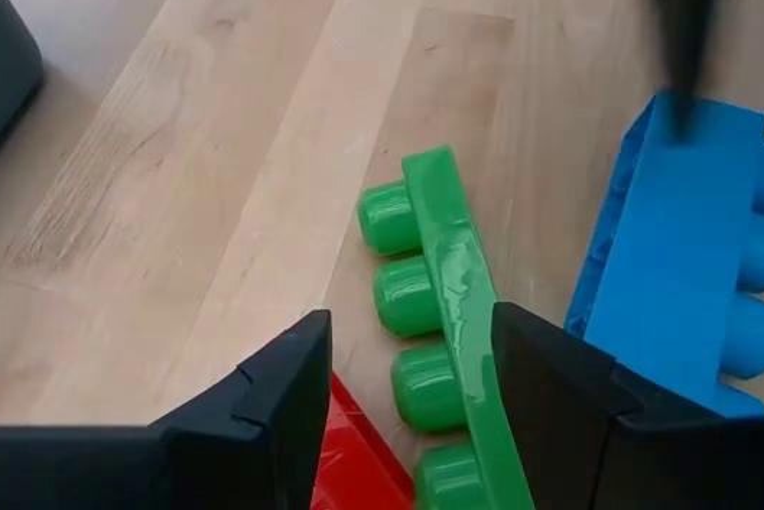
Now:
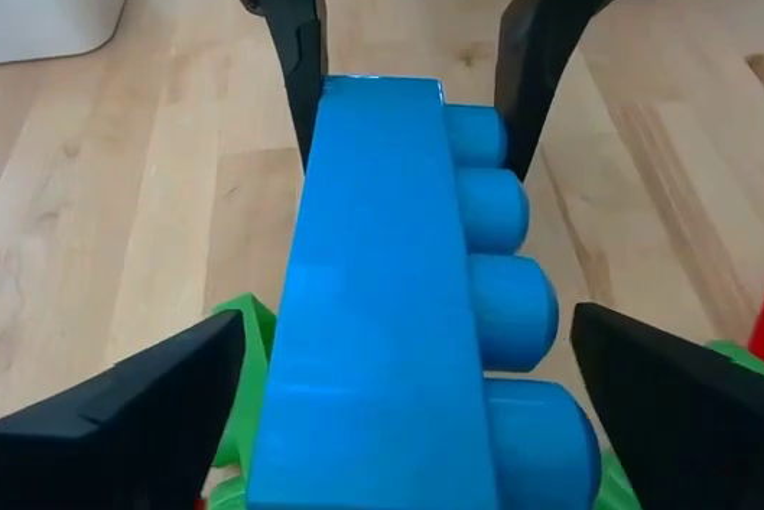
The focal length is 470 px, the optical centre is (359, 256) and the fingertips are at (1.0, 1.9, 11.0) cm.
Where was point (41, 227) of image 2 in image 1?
[215, 32]
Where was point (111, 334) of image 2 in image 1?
[267, 160]
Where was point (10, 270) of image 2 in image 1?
[177, 68]
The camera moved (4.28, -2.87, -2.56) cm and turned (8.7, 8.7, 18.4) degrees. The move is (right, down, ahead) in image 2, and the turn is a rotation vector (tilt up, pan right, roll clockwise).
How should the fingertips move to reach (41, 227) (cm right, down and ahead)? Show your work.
Match in image 1: (215, 32)
Lens distortion: small
Corrected for the turn = (215, 32) rotated by (-8.7, -8.7, -18.4) degrees = (89, 169)
Parallax in y = 169 - 227 = -58 px
Pixels from centre = 169 - 256 = -87 px
Depth = (focal length * move down - pixels from centre * move ahead) / parallax = (470 * (-2.87) - (-87) * (-2.56)) / (-58) = (-1348.9 - 222.72) / (-58) = -1571.62 / (-58) = 27.1 cm
Right of the camera: about -18.6 cm
Down from the camera: about -1.7 cm
Offset = (right, down, depth) - fingertips = (-18.6, -1.7, 27.1) - (1.0, 1.9, 11.0) = (-19.6, -3.6, 16.1) cm
Between the fingers? no
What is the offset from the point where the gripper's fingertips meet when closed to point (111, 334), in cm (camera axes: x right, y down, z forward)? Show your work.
Match in image 1: (267, 160)
Lens distortion: small
Corrected for the turn = (267, 160) rotated by (-8.7, -8.7, -18.4) degrees = (178, 275)
Parallax in x = 178 - 111 = 67 px
Pixels from centre = 178 - 359 = -181 px
Depth = (focal length * move right - pixels from centre * move ahead) / parallax = (470 * 4.28 - (-181) * (-2.56)) / 67 = (2011.6 - 463.36) / 67 = 1548.24 / 67 = 23.1 cm
Right of the camera = (x - centre x) * depth / focal length = (111 - 359) * 23.1 / 470 = -12.2 cm
Down from the camera = (y - centre y) * depth / focal length = (334 - 256) * 23.1 / 470 = 3.8 cm
Offset = (right, down, depth) - fingertips = (-12.2, 3.8, 23.1) - (1.0, 1.9, 11.0) = (-13.2, 1.9, 12.1) cm
Between the fingers? no
